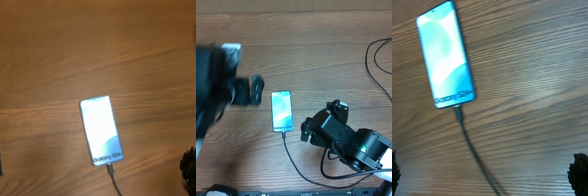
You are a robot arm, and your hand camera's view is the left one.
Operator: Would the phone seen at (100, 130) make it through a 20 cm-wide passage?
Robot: Yes.
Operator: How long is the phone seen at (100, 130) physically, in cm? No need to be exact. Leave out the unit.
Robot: 16
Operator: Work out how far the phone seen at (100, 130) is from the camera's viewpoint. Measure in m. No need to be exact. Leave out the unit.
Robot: 0.42
